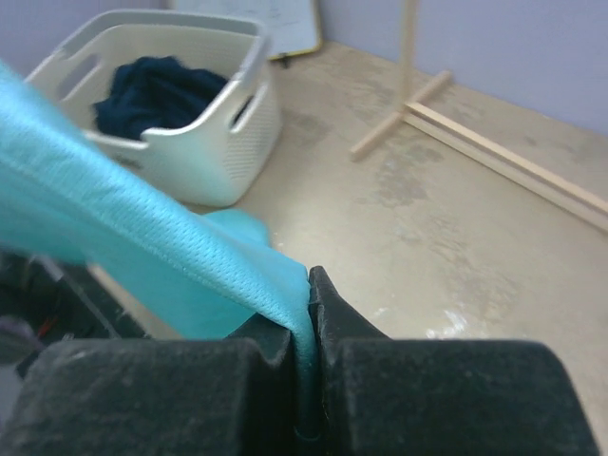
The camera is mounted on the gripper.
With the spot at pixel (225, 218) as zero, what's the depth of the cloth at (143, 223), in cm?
approx. -52.8 centimeters

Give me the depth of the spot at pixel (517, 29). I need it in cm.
approx. 59.2 centimeters

